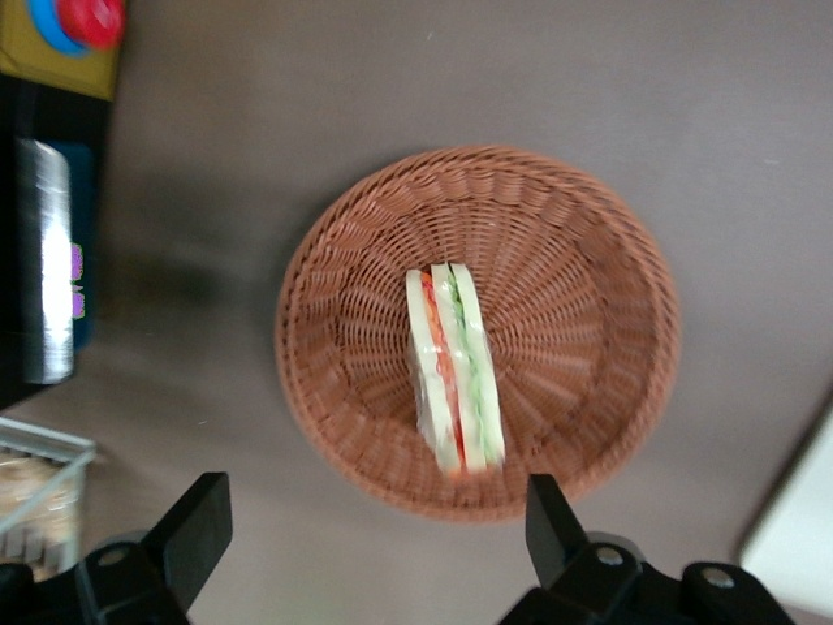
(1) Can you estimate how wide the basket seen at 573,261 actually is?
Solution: 11.5 in.
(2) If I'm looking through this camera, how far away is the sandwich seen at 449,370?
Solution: 13.4 in.
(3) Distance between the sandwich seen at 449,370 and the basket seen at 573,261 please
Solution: 5.3 in.
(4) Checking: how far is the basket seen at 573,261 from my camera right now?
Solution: 15.3 in.
